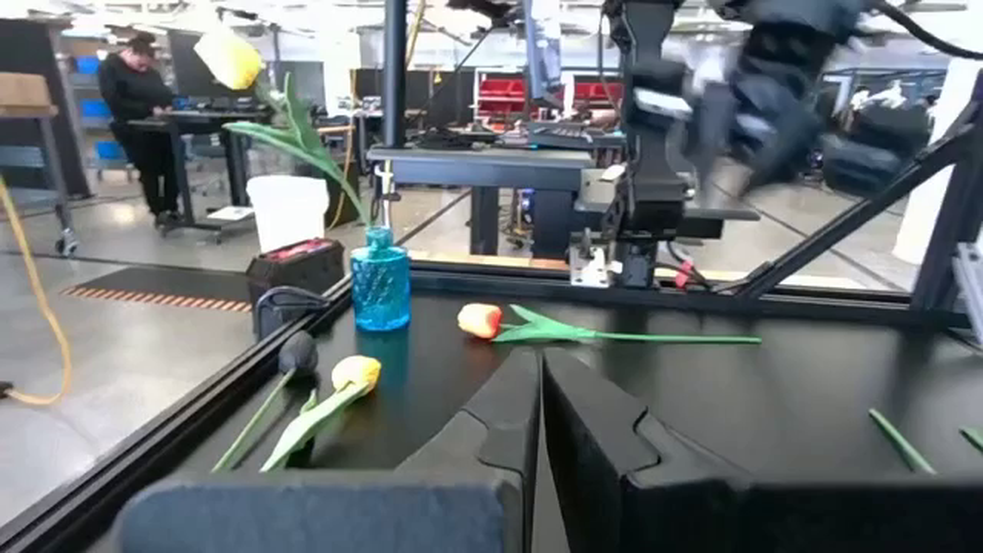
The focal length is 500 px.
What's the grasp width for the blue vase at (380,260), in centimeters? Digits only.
5.9
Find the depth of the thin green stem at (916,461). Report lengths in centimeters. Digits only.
36.1
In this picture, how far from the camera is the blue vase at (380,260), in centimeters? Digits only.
52.6
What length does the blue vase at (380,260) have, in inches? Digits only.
4.4
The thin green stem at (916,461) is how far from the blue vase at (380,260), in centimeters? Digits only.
48.6
